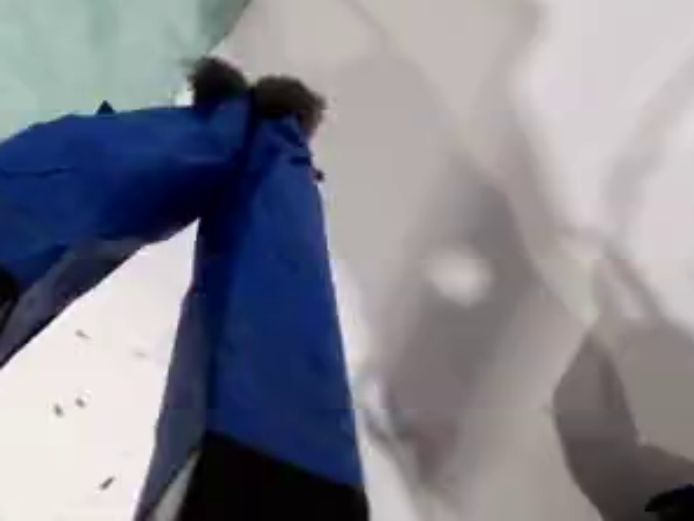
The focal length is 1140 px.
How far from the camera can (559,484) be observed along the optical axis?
0.286 meters

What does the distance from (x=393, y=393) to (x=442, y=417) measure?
0.013 m

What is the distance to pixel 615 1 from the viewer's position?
0.247m

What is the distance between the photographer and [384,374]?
0.291 m

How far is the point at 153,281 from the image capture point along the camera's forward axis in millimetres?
305

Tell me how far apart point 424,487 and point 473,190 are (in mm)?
79

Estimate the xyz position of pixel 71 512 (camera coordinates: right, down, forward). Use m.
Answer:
(-0.081, 0.075, 0.337)

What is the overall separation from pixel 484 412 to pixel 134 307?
9.6 centimetres

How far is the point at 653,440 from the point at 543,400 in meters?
0.025

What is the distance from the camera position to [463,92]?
0.863 feet

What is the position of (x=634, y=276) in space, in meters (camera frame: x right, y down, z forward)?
(0.063, 0.003, 0.265)

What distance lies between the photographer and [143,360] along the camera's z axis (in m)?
0.313

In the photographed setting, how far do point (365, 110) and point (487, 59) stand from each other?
0.101 feet

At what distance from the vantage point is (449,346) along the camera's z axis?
284 millimetres

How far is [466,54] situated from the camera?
0.260 meters

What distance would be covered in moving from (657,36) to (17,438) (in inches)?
8.25

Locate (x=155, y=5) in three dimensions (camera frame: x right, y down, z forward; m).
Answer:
(-0.048, -0.064, 0.280)

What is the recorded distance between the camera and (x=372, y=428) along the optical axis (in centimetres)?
29.7
